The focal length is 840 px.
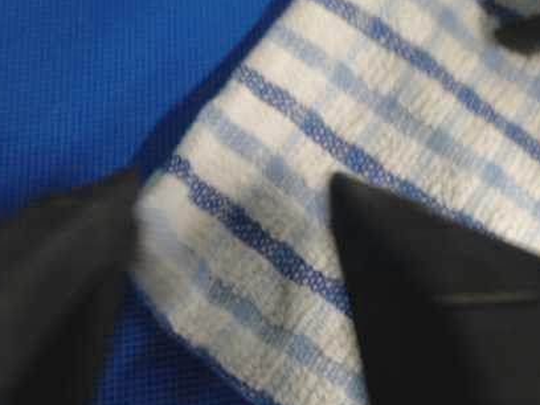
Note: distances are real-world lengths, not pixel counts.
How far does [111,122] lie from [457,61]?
72 millimetres

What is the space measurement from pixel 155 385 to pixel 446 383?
0.069m

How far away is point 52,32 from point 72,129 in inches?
0.87

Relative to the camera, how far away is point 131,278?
0.514 feet

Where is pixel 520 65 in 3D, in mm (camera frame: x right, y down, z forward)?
(52, -29, 178)

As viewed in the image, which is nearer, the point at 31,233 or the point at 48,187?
the point at 31,233

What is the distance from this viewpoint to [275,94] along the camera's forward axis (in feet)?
0.556

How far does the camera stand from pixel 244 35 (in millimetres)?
176

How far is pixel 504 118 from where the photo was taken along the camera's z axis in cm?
17.3

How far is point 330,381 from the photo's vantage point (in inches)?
6.11

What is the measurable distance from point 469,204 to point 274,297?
0.043 m

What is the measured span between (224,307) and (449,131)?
58 millimetres

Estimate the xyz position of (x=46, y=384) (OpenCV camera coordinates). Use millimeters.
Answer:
(-34, 28, 129)

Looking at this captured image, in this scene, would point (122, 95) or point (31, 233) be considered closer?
point (31, 233)

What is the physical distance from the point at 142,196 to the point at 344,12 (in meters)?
0.058

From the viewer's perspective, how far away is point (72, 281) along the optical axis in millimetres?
120

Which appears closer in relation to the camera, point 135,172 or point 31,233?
point 31,233

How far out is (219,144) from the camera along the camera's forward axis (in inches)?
6.49

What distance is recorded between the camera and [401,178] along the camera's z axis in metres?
0.168

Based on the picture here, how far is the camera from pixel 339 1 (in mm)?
176

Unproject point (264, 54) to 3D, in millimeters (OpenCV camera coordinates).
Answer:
(-1, -30, 171)
